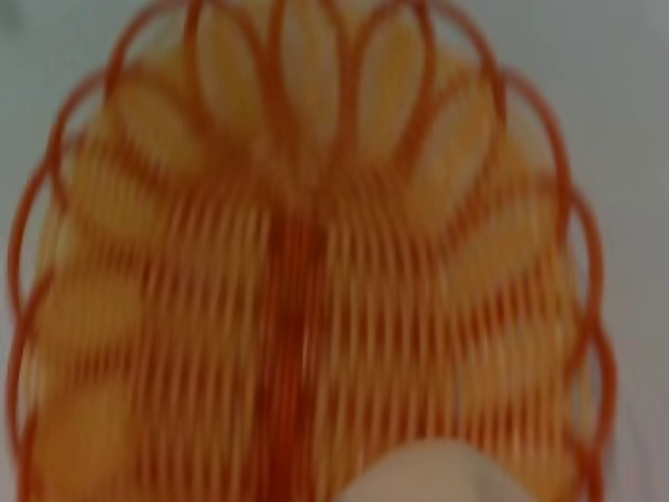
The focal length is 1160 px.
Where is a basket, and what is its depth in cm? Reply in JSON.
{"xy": [305, 227], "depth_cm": 30.4}
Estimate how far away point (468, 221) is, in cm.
29.9
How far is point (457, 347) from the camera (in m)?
0.290
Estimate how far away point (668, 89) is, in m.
0.360
